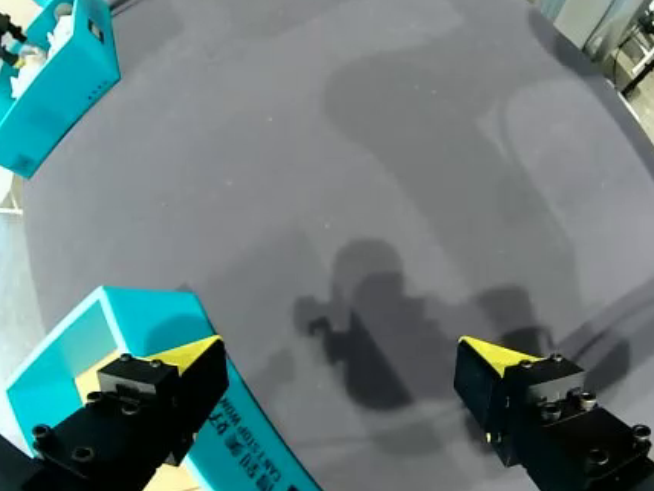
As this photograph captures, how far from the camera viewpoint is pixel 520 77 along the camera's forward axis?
1.054 ft

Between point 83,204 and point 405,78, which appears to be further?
point 83,204

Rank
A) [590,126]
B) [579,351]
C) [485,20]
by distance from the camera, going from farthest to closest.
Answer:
[485,20], [590,126], [579,351]

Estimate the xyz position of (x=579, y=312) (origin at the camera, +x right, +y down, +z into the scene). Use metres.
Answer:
(0.280, 0.083, 0.275)

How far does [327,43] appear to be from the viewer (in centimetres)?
36.9

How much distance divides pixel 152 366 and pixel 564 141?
437 mm

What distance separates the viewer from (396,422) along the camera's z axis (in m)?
0.293

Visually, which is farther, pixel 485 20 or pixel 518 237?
pixel 485 20

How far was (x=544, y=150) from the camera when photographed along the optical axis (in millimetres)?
306

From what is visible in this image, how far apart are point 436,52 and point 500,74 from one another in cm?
8.9

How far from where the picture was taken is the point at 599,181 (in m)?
0.288

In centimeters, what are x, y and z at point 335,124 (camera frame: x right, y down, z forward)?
(0.9, -13.7, 34.9)

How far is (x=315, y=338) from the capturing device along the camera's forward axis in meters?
0.319

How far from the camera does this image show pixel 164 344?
0.242 m

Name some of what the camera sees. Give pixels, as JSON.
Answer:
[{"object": "shoebox", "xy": [46, 100]}]

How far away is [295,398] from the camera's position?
0.312 m

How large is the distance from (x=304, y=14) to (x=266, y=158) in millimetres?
240

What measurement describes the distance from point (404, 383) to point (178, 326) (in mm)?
226
